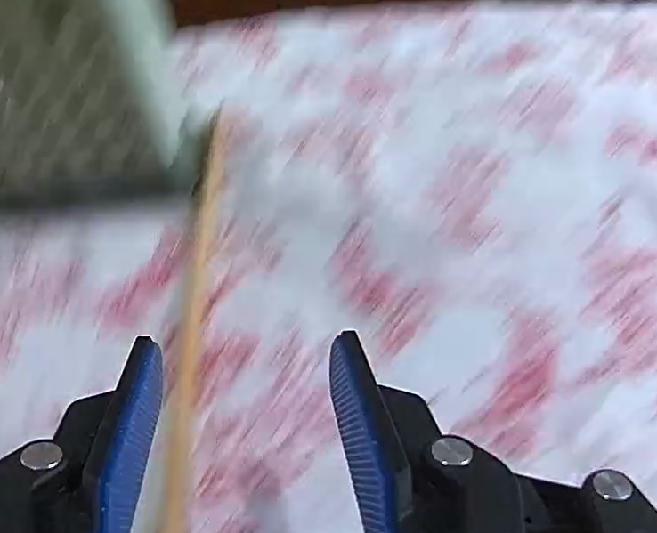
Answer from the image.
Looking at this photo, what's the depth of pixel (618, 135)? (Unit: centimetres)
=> 26.0 cm
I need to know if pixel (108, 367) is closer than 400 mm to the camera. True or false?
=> True
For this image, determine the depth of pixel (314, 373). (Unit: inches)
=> 7.7 in
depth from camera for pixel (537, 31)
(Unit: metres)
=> 0.331 m
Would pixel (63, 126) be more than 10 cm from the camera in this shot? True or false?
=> True
